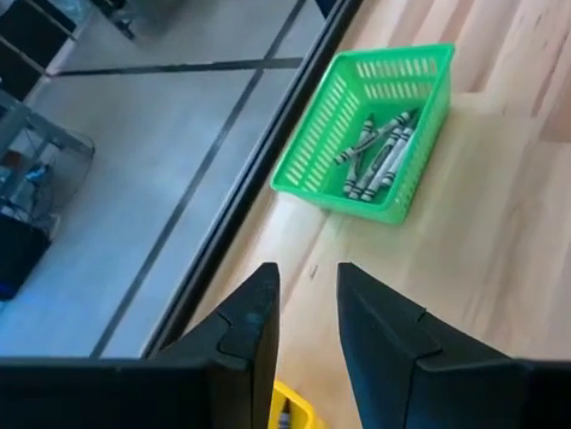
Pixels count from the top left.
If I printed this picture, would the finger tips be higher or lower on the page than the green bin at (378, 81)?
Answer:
lower
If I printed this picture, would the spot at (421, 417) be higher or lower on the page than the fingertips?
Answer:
lower
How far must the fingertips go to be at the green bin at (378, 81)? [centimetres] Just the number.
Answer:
30.9
